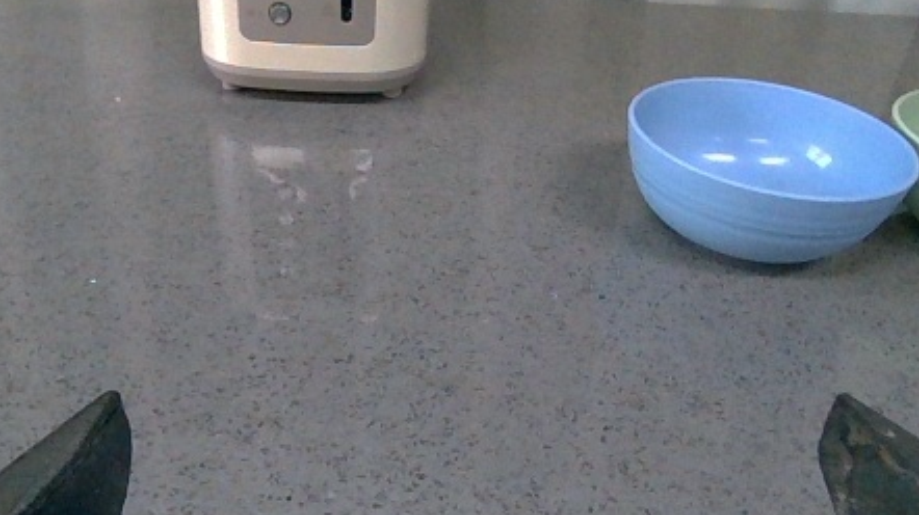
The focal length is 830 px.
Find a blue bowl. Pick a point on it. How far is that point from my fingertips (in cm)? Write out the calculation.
Where the fingertips would meet: at (462, 423), depth ≈ 10.2 cm
Blue bowl: at (776, 204), depth ≈ 35.0 cm
Forward = object depth − fingertip depth = 35.0 − 10.2 = 24.8 cm
Right of the fingertips ≈ 15.5 cm
Down from the fingertips ≈ -4.0 cm
Straight-line distance = √(forward² + right² + down²) = √(24.8² + 15.5² + (-4.0)²) = 29.5 cm
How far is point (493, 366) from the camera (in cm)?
33.2
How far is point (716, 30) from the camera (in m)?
0.733
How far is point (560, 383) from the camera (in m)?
0.324
